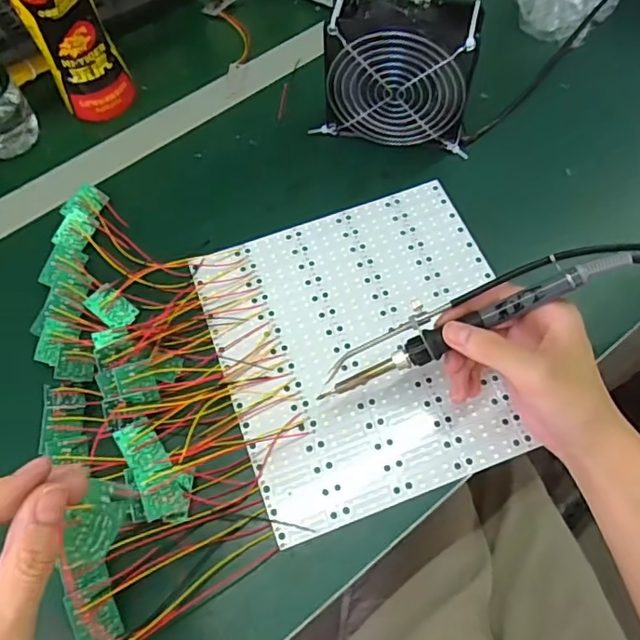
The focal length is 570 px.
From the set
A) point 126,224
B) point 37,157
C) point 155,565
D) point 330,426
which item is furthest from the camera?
point 37,157

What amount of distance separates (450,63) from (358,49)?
0.238 feet

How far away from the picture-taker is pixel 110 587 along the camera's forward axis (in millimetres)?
358

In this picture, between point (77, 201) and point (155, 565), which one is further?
point (77, 201)

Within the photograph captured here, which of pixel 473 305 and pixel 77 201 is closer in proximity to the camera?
pixel 473 305

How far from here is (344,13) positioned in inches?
17.45

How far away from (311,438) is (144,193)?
26.5cm

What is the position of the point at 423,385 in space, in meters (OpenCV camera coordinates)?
(0.077, 0.049, 0.422)

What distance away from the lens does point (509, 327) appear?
392 millimetres

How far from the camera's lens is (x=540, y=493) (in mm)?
589

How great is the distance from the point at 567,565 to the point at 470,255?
0.31 metres

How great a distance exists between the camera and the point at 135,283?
45.6cm

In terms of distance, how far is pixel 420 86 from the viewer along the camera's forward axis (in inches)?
18.20

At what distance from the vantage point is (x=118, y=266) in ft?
1.52

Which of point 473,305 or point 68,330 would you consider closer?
point 473,305

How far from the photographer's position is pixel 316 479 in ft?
1.29

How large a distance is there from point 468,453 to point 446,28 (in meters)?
0.31

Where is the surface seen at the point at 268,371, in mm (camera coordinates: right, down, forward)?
(-39, 39, 428)

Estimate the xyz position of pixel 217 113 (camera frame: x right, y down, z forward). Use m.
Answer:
(-0.100, -0.202, 0.551)

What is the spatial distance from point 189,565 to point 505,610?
0.31m

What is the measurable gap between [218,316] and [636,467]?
0.31m

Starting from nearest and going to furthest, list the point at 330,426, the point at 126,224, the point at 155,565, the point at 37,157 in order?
the point at 155,565
the point at 330,426
the point at 126,224
the point at 37,157

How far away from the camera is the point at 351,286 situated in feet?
1.51
